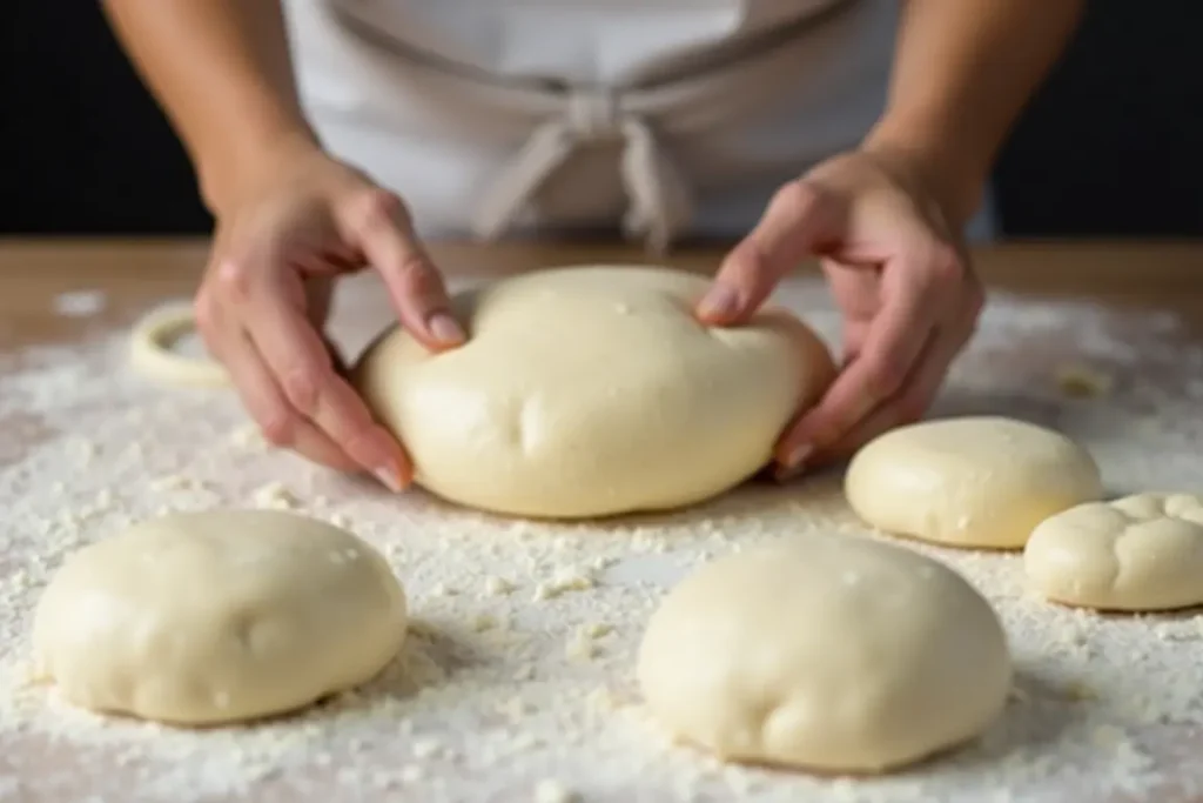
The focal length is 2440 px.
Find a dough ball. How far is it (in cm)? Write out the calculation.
Location: (593, 393)
Edge pixels: (373, 407), (828, 382)
Size in pixels = √((828 − 373)² + (407 − 382)²) = 456 px
Physical size ≈ 23.0 cm
Depth = focal length × physical size ÷ size in pixels = 2440 × 23.0 ÷ 456 = 123.1 cm
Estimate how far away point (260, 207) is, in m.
1.292
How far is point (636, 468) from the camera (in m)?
1.213
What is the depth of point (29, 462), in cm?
132.6
